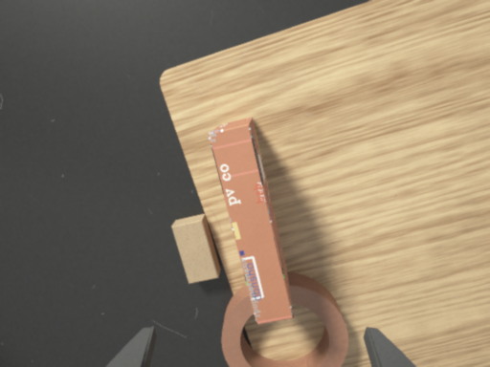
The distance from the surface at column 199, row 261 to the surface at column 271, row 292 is 8.7 cm.
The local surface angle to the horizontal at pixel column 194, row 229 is 0°.
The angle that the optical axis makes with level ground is 76°.
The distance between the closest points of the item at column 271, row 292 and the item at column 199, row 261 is 3.2 cm.
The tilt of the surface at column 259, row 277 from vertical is 90°.
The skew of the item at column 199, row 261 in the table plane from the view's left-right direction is 76°.
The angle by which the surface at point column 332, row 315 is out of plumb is 89°.
